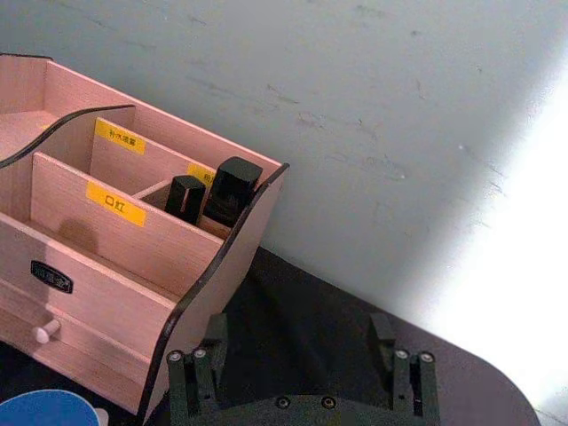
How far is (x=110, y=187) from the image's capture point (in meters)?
0.253

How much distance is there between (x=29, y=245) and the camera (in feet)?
0.690

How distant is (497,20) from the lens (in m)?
0.305

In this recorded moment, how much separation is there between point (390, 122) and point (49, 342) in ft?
1.152

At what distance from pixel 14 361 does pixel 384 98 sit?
0.378 metres

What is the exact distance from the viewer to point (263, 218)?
1.063 ft

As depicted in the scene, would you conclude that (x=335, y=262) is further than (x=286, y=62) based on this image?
Yes

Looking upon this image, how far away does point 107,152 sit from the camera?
31.1 centimetres

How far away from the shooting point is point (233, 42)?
37.9 cm

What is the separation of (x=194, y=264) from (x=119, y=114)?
0.174 meters

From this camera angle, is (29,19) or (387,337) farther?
(29,19)

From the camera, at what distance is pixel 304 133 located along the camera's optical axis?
39.0 centimetres

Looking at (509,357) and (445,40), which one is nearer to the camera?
(445,40)

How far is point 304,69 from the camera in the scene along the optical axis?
368 mm

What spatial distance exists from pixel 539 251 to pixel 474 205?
81 millimetres

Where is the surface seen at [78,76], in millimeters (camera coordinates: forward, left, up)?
(352, 206, 139)

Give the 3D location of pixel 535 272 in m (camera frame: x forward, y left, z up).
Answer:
(0.364, -0.267, -0.062)
